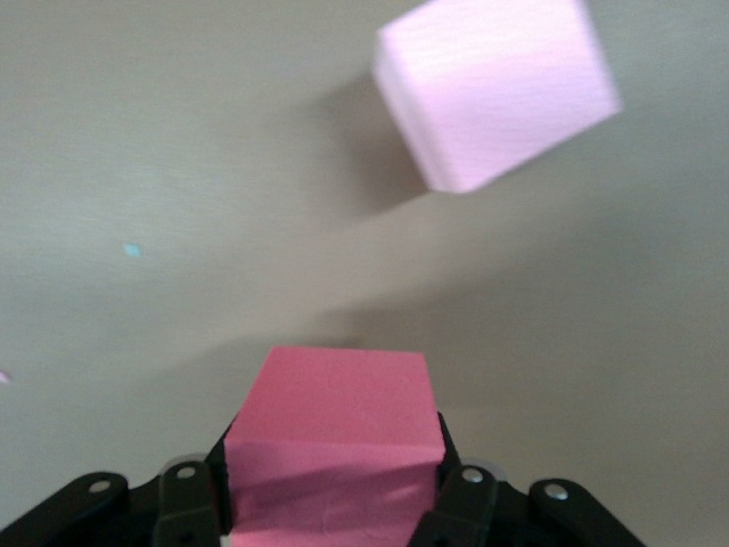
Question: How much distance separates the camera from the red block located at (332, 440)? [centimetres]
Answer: 12.0 centimeters

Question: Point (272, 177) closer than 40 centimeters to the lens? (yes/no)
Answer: yes

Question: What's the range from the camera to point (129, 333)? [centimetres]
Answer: 22.3 centimeters

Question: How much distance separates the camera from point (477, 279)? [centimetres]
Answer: 22.4 centimeters

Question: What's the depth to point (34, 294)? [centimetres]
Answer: 21.6 centimeters

